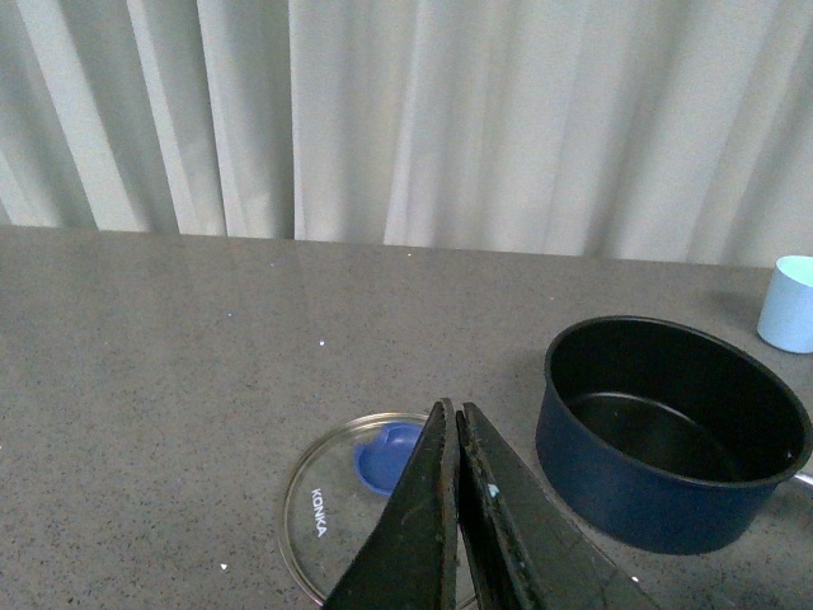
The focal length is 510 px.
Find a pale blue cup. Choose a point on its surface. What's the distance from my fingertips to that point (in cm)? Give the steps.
Where the fingertips would meet: pixel (449, 419), depth ~ 10.2 cm
Pale blue cup: pixel (785, 318), depth ~ 51.3 cm
Ahead = object depth - fingertip depth = 51.3 - 10.2 = 41.1 cm
Right of the fingertips ~ 38.0 cm
Down from the fingertips ~ -1.5 cm
Straight-line distance = sqrt(ahead**2 + right**2 + down**2) = sqrt(41.1**2 + 38.0**2 + (-1.5)**2) = 56.0 cm
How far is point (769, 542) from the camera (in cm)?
34.3
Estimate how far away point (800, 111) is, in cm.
60.2
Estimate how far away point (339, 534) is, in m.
0.34
